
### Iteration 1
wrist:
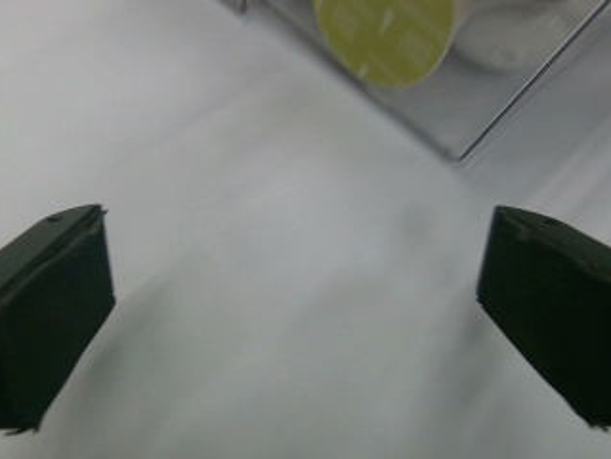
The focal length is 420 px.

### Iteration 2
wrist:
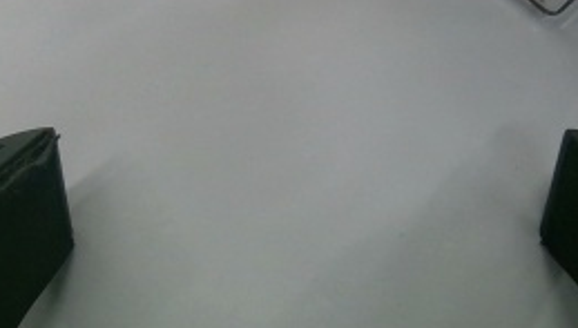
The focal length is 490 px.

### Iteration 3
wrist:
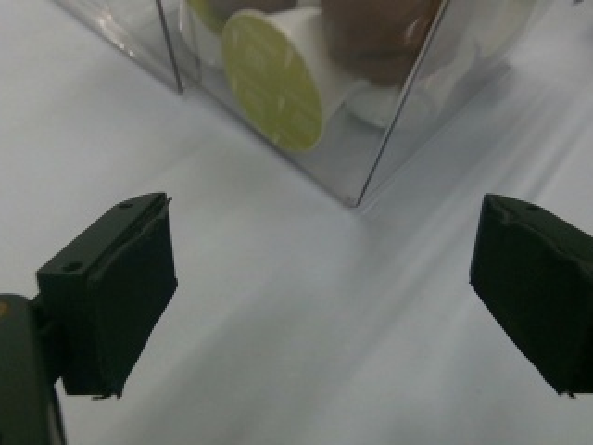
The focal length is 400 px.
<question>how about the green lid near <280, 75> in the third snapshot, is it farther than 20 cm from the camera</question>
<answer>No</answer>
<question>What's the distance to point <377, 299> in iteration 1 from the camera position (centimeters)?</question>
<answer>Estimated at 11.8 cm.</answer>
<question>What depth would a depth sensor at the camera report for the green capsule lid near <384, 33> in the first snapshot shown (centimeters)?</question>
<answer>Around 12.5 cm.</answer>
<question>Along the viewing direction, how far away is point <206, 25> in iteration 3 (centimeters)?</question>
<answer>15.8 cm.</answer>
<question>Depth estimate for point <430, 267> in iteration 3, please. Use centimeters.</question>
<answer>Around 15.1 cm.</answer>
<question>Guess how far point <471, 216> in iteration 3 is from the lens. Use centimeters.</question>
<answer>16.3 cm or so.</answer>
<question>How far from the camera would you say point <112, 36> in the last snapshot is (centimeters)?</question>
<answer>It's roughly 21.2 cm from the lens.</answer>
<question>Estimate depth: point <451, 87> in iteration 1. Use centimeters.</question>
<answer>It's roughly 15.8 cm from the lens.</answer>
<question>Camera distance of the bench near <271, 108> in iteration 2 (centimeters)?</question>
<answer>Depth: 10.7 cm.</answer>
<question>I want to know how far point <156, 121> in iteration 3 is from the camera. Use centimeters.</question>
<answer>The camera is 18.4 cm from point <156, 121> in iteration 3.</answer>
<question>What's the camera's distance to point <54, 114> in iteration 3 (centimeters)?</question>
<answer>I'd say 18.4 cm.</answer>
